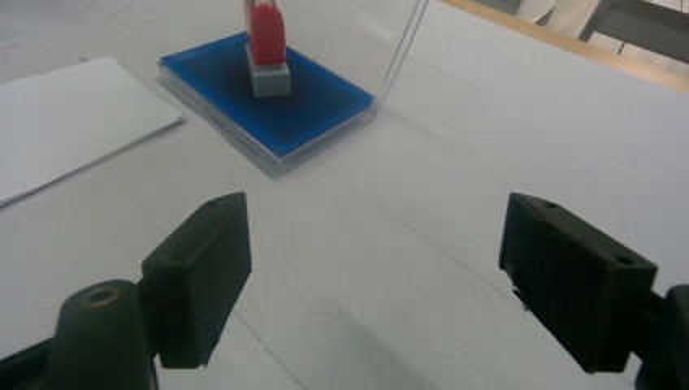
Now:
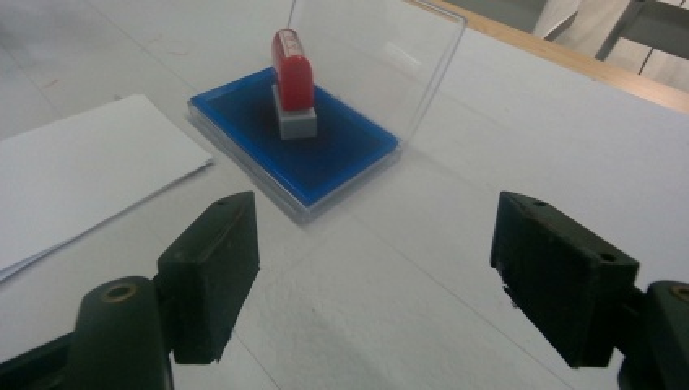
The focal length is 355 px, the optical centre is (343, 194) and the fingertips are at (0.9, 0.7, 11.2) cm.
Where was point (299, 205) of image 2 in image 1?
[273, 159]
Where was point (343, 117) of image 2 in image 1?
[317, 77]
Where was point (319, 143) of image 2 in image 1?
[292, 100]
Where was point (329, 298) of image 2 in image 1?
[302, 245]
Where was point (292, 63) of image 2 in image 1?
[263, 13]
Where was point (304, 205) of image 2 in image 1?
[277, 156]
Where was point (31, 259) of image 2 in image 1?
out of view
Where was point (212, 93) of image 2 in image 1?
[183, 54]
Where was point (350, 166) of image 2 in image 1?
[324, 121]
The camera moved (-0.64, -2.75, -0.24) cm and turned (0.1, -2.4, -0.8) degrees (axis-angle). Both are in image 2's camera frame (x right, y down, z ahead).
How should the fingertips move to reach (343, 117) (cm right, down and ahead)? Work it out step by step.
Same point in image 1: (317, 77)
Lens distortion: small
Corrected for the turn = (317, 77) rotated by (-0.1, 2.4, 0.8) degrees = (334, 78)
Parallax in y = 78 − 117 = -39 px
Pixels from centre = 78 − 194 = -116 px
Depth = (focal length × move down − pixels from centre × move ahead) ÷ parallax = (355 × (-2.75) − (-116) × (-0.24)) ÷ (-39) = (-976.25 − 27.84) ÷ (-39) = -1004.09 ÷ (-39) = 25.7 cm
Right of the camera = (x − centre x) × depth ÷ focal length = (343 − 343) × 25.7 ÷ 355 = 0.0 cm
Down from the camera = (y − centre y) × depth ÷ focal length = (117 − 194) × 25.7 ÷ 355 = -5.6 cm
Offset = (right, down, depth) − fingertips = (0.0, -5.6, 25.7) − (0.9, 0.7, 11.2) = (-0.9, -6.3, 14.5) cm
Between the fingers? no
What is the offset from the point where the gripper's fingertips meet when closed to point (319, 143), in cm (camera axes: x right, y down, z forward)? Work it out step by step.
Same point in image 1: (292, 100)
Lens distortion: small
Corrected for the turn = (292, 100) rotated by (-0.1, 2.4, 0.8) degrees = (308, 101)
Parallax in y = 101 − 143 = -42 px
Pixels from centre = 101 − 194 = -93 px
Depth = (focal length × move down − pixels from centre × move ahead) ÷ parallax = (355 × (-2.75) − (-93) × (-0.24)) ÷ (-42) = (-976.25 − 22.32) ÷ (-42) = -998.57 ÷ (-42) = 23.8 cm
Right of the camera = (x − centre x) × depth ÷ focal length = (319 − 343) × 23.8 ÷ 355 = -1.6 cm
Down from the camera = (y − centre y) × depth ÷ focal length = (143 − 194) × 23.8 ÷ 355 = -3.4 cm
Offset = (right, down, depth) − fingertips = (-1.6, -3.4, 23.8) − (0.9, 0.7, 11.2) = (-2.5, -4.1, 12.6) cm
Between the fingers? no
